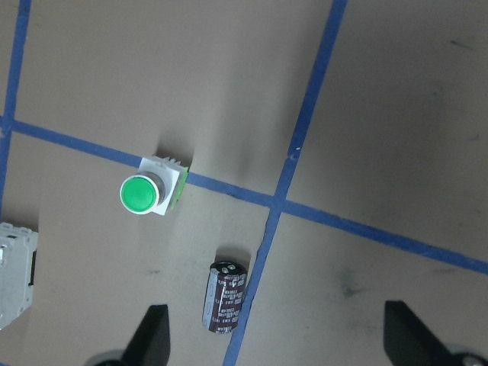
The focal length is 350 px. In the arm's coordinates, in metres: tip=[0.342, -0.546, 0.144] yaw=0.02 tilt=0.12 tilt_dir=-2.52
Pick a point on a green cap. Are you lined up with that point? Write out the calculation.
Green cap: at (138, 192)
Spot straight below the gripper: (277, 224)
Gap right in the image ~ -0.092 m
Gap up in the image ~ 0.038 m
Image right, in the arm's axes = (cos(yaw), sin(yaw)) = (cos(0.02), sin(0.02)) = (1.000, 0.020)
Image up, in the arm's axes = (-sin(yaw), cos(yaw)) = (-0.020, 1.000)
Move = gap right * image right + gap up * image up = -0.092 * (1.000, 0.020) + 0.038 * (-0.020, 1.000) = (-0.093, 0.036) m
Target = tip + move = (0.342, -0.546) + (-0.093, 0.036) = (0.249, -0.510) m
Distance to move = sqrt((-0.093)**2 + 0.036**2) = 0.100 m
Lined up (within 0.02 m)? 0.100 >= 0.02, so no
